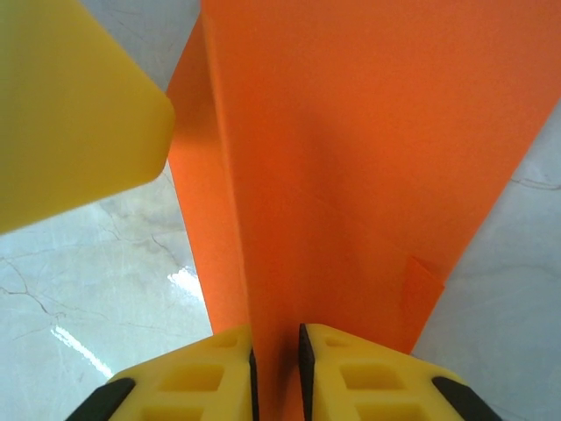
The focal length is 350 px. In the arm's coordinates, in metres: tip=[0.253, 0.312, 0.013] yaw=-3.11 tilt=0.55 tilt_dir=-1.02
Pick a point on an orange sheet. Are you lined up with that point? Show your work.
Orange sheet: at (355, 133)
Going straight down, the gripper lands at: (281, 341)
Gap right in the picture ≈ 0.021 m
Gap up in the picture ≈ 0.054 m
Picture right, in the arm's axes = (cos(yaw), sin(yaw)) = (cos(-3.11), sin(-3.11)) = (-1.000, -0.032)
Picture up, in the arm's axes = (-sin(yaw), cos(yaw)) = (0.032, -1.000)
Move = gap right × picture right + gap up × picture up = 0.021 × (-1.000, -0.032) + 0.054 × (0.032, -1.000) = (-0.019, -0.055) m
Target = tip + move = (0.253, 0.312) + (-0.019, -0.055) = (0.234, 0.257) m
Distance to move = √((-0.019)² + (-0.055)²) = 0.058 m
Lined up (within 0.02 m)? 0.058 ≥ 0.02, so no
